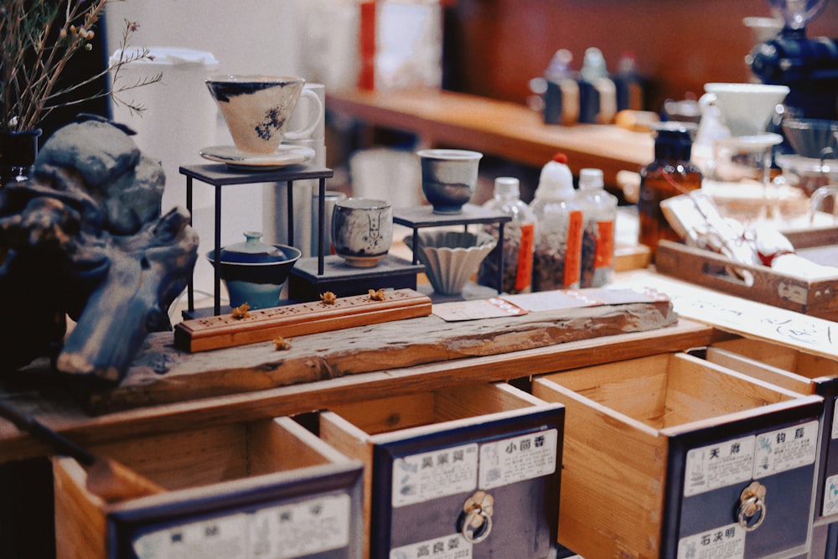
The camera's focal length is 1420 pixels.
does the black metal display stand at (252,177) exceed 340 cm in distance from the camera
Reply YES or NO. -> NO
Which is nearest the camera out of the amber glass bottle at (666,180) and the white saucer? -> The white saucer
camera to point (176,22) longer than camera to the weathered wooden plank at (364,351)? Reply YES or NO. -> YES
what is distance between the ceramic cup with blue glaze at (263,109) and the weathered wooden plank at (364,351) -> 29 cm
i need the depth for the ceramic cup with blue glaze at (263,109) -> 159 cm
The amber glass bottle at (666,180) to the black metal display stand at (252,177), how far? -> 78 cm
